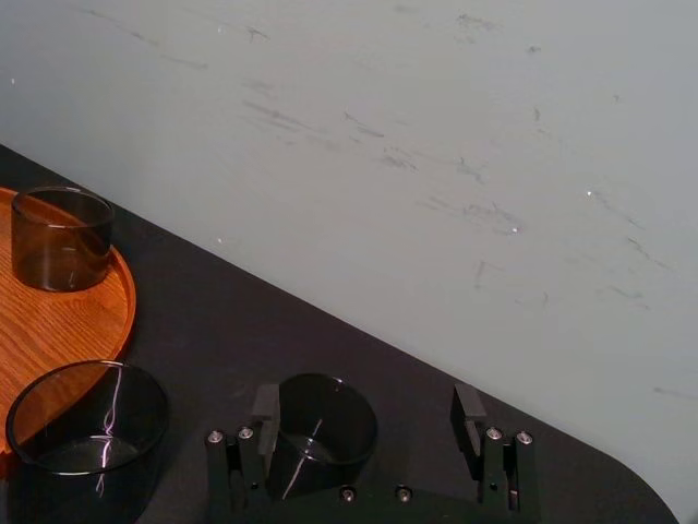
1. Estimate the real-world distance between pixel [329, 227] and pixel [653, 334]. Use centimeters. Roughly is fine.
~30 centimeters
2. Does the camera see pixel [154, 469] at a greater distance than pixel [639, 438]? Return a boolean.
False
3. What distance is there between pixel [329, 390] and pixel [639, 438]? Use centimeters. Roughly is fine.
~32 centimeters
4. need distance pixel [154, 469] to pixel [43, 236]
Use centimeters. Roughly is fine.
~20 centimeters
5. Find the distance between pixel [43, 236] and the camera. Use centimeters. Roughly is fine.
~31 centimeters
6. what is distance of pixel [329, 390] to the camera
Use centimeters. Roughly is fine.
~28 centimeters
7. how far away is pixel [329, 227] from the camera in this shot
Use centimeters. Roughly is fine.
~42 centimeters
